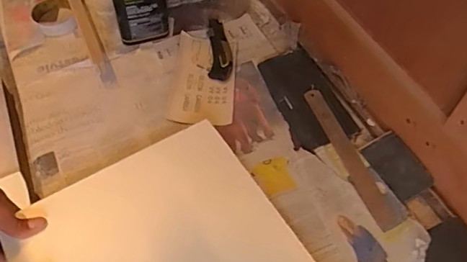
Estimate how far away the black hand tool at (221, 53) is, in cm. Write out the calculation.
Opposite edges: (218, 20), (219, 80)
Actual size parallel to the image plane ≈ 10.5 cm
Apparent size = √((219 - 218)² + (80 - 20)²) = 60 px
Focal length ≈ 440 px
Distance from the camera = focal length × actual size / apparent size = 440 × 10.5 / 60 = 77.0 cm
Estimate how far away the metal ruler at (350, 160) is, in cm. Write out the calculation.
Opposite edges: (307, 91), (397, 225)
Actual size parallel to the image plane ≈ 23.5 cm
Apparent size = √((397 - 307)² + (225 - 91)²) = 161 px
Distance from the camera = focal length × actual size / apparent size = 440 × 23.5 / 161 = 64.2 cm
